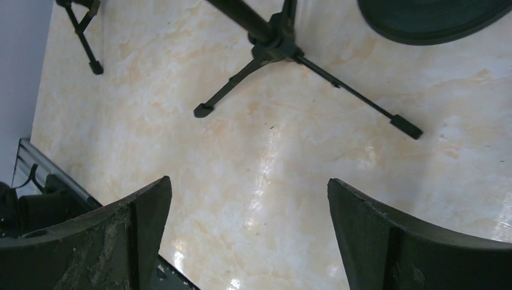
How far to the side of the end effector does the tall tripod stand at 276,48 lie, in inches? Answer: Right: 0.8 inches
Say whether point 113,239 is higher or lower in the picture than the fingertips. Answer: Lower
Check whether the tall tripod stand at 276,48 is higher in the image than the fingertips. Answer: Yes
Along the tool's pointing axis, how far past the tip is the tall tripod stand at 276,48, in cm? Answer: 10.6 centimetres
